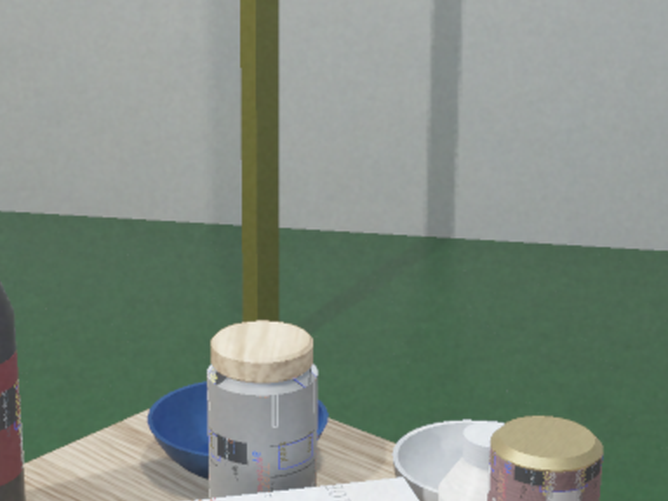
What distance separates the jar seen at [261, 409] from the camera (m)? 0.78 metres.
What distance separates the spot at [40, 315] from the camera (m)? 2.90 metres.
What distance separates the spot at [98, 440] from the camera (m)? 0.98 metres.
What distance separates the spot at [23, 334] from the camera (m)? 2.80 metres.
What distance separates the spot at [4, 322] from the camera (m)? 0.81 metres.
